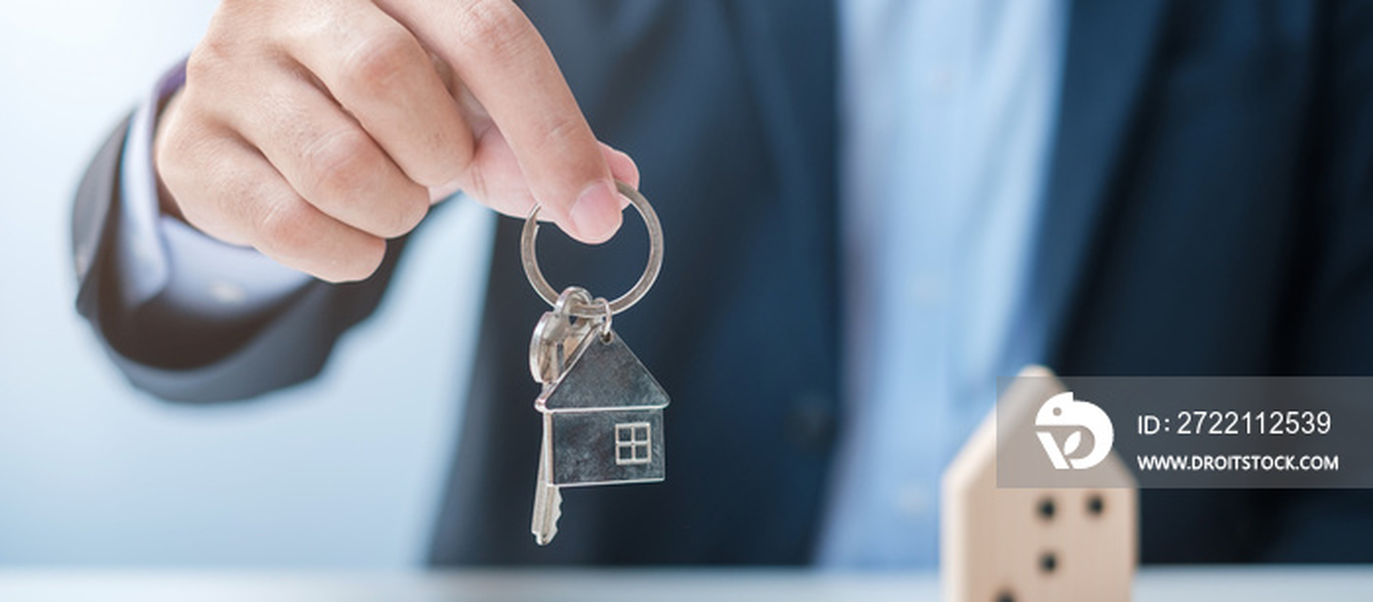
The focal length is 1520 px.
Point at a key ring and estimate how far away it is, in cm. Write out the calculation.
Pixel: (616, 302)
Edges: (524, 273), (661, 248)
Apparent span = sqrt((661 - 524)^2 + (273 - 248)^2) = 139 px
Actual span ≈ 3.3 cm
Distance from the camera = focal length * actual span / apparent span = 1520 * 3.3 / 139 = 36.1 cm
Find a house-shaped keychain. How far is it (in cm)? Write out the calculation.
Pixel: (603, 416)
Edges: (597, 332), (603, 483)
Apparent span = sqrt((603 - 597)^2 + (483 - 332)^2) = 151 px
Actual span ≈ 3.4 cm
Distance from the camera = focal length * actual span / apparent span = 1520 * 3.4 / 151 = 34.2 cm
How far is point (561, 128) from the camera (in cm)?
35.4
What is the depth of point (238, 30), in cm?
38.1
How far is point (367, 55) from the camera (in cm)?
35.1
